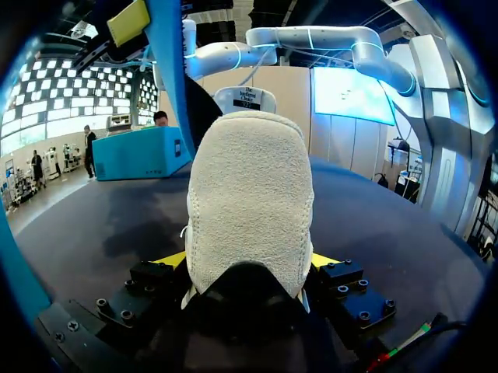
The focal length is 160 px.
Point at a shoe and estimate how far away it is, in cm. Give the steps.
Position in the image: (250, 197)
Opposite edges: (187, 200), (311, 205)
Apparent size = √((311 − 187)² + (205 − 200)²) = 124 px
Actual size ≈ 6.3 cm
Depth = focal length × actual size / apparent size = 160 × 6.3 / 124 = 8.1 cm
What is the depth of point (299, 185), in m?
0.079
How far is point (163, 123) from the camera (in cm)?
171.9
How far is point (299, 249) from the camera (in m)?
0.076
